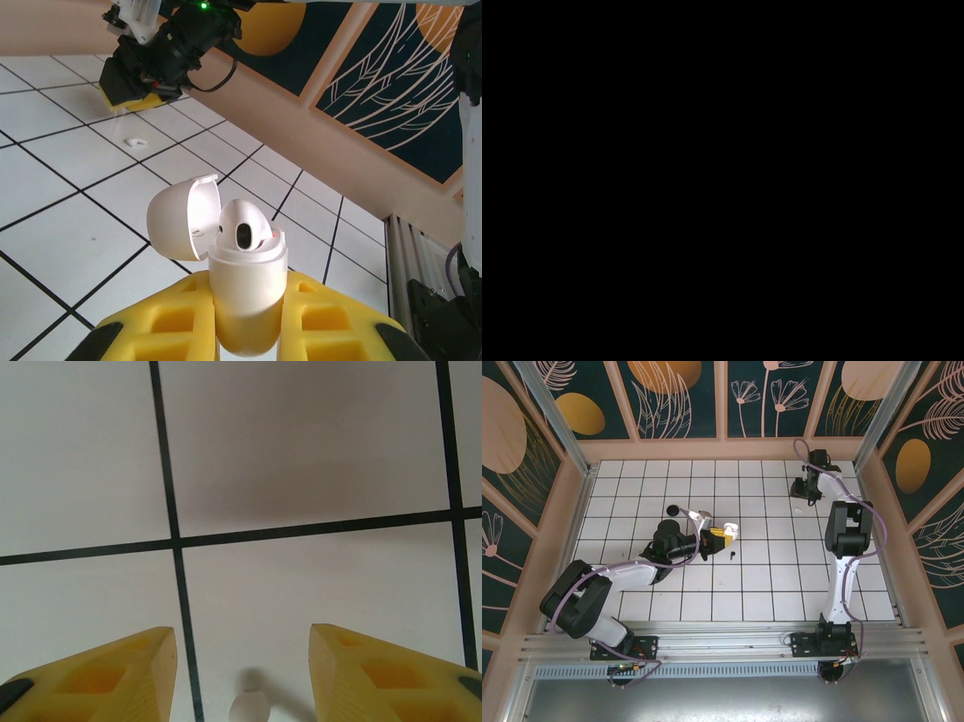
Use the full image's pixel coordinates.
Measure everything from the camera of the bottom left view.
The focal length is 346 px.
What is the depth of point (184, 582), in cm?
13.5
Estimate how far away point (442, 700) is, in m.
0.057
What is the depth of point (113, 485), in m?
0.138
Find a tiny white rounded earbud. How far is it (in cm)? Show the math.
Position in the image: (249, 707)
Opposite edges: (230, 705), (271, 705)
Span in the image = 271 − 230 = 41 px
Real span ≈ 1.6 cm
Distance from the camera = focal length × real span / span in the image = 346 × 1.6 / 41 = 13.5 cm
